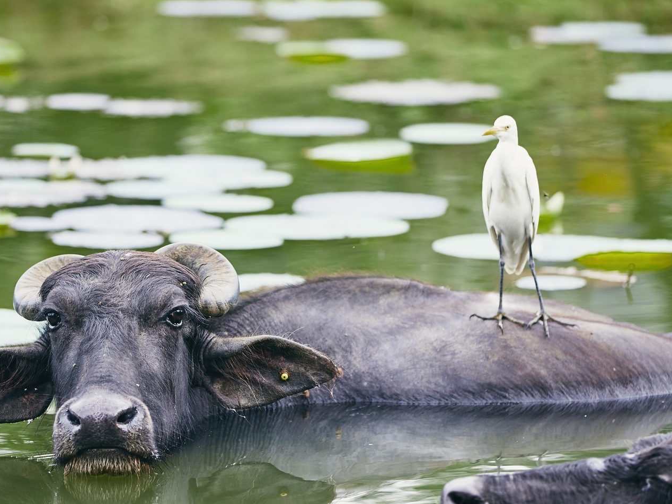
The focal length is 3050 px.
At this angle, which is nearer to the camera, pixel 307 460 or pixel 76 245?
pixel 307 460

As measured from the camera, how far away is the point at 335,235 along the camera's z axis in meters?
16.1

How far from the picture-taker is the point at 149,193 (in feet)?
59.5

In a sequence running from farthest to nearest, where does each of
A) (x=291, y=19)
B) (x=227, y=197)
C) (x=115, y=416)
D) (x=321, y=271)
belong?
1. (x=291, y=19)
2. (x=227, y=197)
3. (x=321, y=271)
4. (x=115, y=416)

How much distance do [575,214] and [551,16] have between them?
63.7 feet

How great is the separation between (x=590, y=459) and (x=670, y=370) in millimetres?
3211

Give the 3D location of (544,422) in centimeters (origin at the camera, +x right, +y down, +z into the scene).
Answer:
(77, 63, 1131)

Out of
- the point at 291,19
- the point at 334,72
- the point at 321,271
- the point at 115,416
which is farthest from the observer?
the point at 291,19

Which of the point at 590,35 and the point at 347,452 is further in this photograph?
the point at 590,35

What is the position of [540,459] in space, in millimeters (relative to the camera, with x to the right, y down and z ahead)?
(694, 704, 10358)

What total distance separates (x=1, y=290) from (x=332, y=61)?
1526cm

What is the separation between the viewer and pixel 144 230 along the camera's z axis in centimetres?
1632

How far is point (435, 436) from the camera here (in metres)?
11.0

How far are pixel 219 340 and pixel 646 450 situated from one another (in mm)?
2820

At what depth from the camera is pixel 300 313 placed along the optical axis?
1223 cm

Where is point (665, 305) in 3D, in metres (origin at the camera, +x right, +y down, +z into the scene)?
(1.51, 0.25, 14.03)

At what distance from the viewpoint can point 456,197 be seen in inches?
729

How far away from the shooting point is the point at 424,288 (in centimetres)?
1268

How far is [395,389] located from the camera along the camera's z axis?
1185 cm

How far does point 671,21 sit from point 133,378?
25.9 m

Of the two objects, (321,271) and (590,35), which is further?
(590,35)

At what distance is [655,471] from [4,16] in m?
27.5

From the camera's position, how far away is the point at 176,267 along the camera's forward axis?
1112 centimetres
